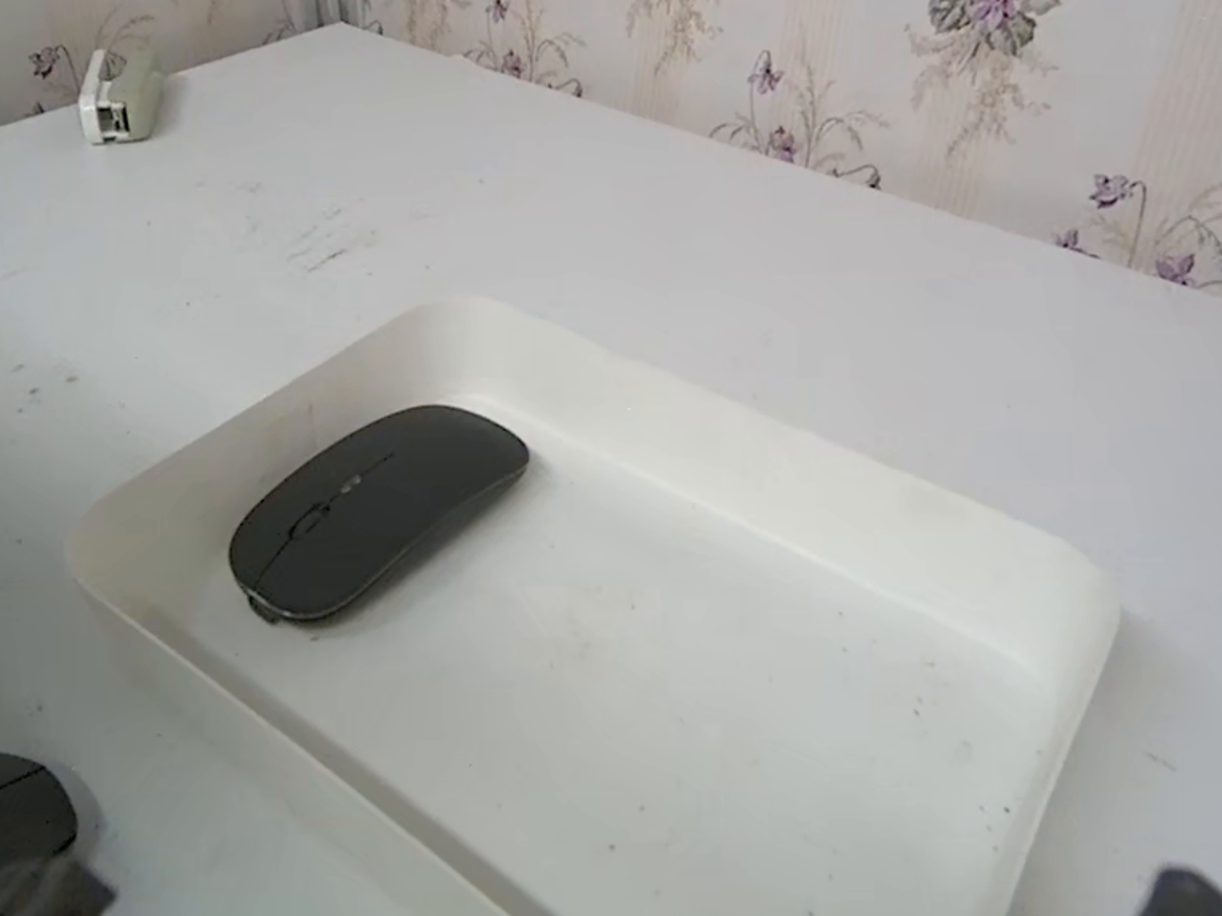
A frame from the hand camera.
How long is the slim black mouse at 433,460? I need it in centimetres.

around 10.4 centimetres

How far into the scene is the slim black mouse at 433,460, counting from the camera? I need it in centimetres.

The slim black mouse at 433,460 sits about 38.5 centimetres away.

